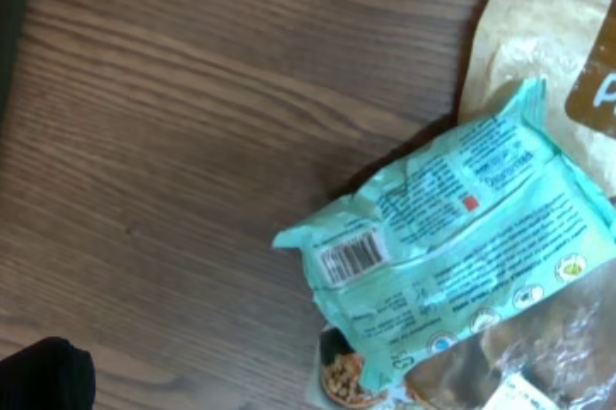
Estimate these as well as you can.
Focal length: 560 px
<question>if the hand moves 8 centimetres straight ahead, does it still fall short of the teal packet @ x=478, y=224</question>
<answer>Yes.</answer>
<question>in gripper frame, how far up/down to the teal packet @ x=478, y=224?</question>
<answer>Shift 0.039 metres down.</answer>
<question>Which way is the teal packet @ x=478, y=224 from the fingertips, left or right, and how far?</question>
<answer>Approximately 0.050 metres right.</answer>
